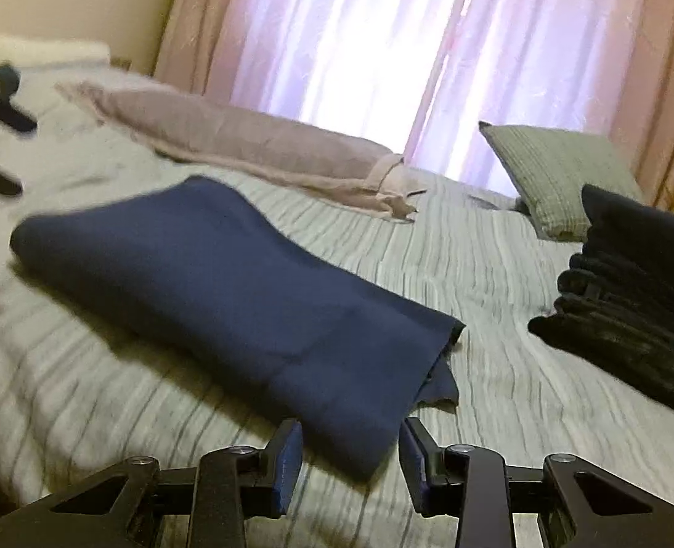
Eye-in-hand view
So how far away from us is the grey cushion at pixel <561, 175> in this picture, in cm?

around 84.7 cm

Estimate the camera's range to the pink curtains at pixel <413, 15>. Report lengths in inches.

around 60.4 in

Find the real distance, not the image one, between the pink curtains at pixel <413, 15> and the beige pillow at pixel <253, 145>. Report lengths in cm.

around 116.6 cm

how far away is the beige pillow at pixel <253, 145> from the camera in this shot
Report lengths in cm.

around 78.5 cm

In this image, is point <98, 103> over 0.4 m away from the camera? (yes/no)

yes

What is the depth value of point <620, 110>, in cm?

around 154.0 cm

